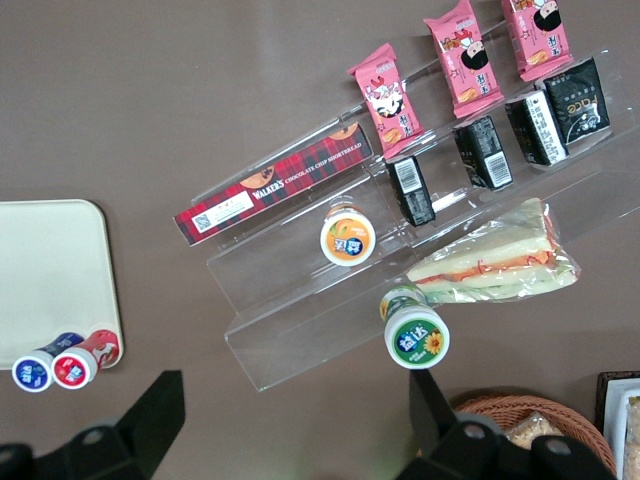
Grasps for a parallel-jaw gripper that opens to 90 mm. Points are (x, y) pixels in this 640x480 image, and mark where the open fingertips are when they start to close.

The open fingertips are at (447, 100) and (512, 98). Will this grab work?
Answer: No

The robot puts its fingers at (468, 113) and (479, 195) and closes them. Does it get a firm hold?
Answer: Yes

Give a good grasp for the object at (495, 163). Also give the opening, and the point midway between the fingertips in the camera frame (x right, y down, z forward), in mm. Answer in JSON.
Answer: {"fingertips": [[471, 112], [488, 193]], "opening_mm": 89, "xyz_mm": [168, -94, 415]}

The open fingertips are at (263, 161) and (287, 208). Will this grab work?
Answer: Yes

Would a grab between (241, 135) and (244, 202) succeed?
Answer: No

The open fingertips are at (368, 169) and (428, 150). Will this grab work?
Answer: Yes

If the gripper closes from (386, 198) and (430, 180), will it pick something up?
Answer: Yes

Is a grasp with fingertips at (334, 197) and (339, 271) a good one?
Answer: Yes

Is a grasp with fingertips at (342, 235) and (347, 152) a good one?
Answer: No

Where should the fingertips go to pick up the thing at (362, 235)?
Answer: [[312, 238], [382, 230]]

